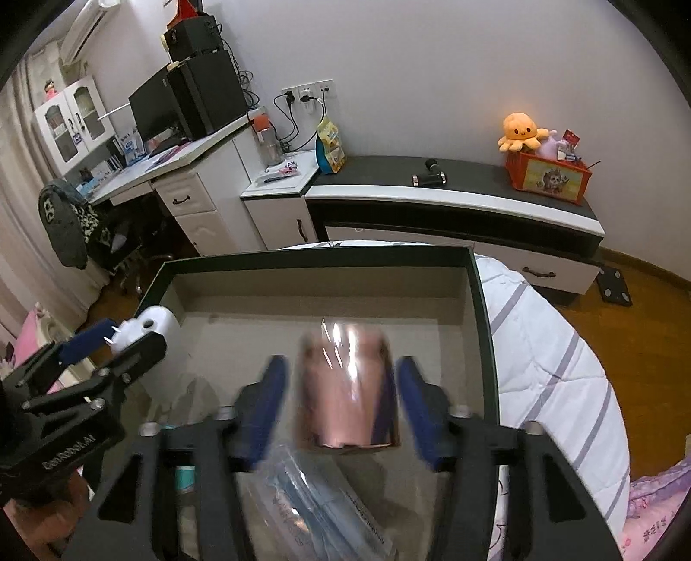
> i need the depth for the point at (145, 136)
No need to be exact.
That's 106 cm.
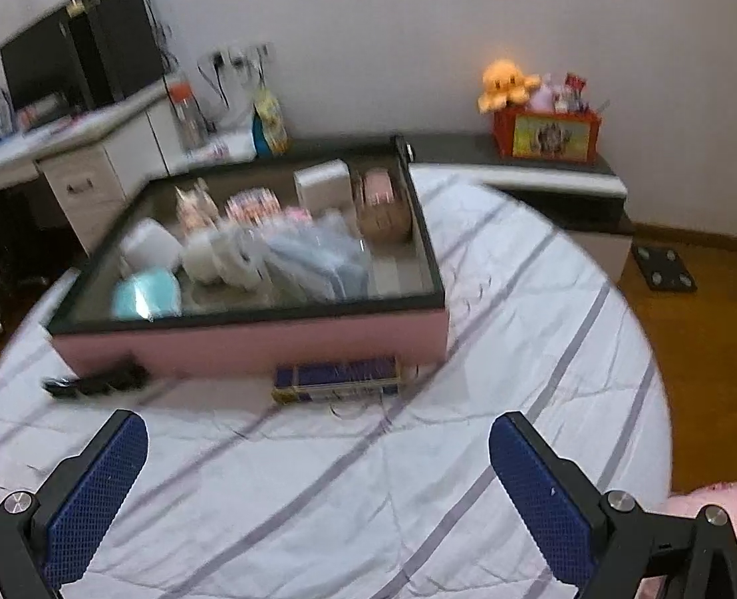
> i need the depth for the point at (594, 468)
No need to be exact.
That's 19 cm.
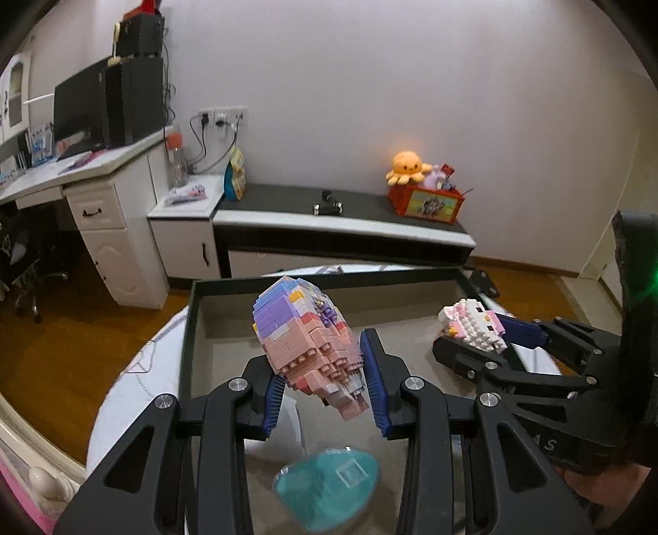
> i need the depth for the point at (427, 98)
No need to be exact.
That's 92 cm.
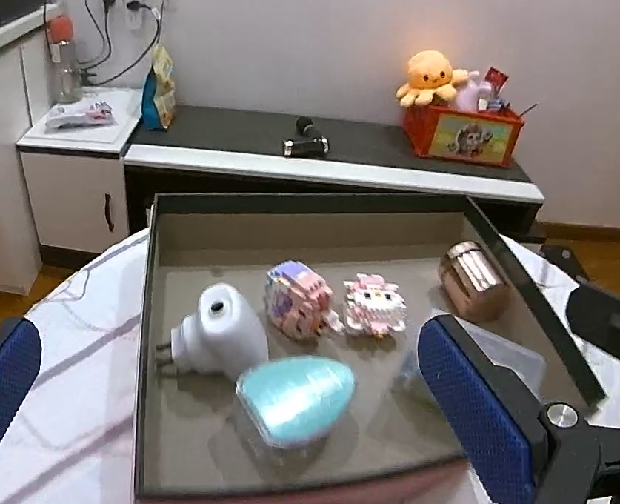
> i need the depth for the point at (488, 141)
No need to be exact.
That's 126 cm.
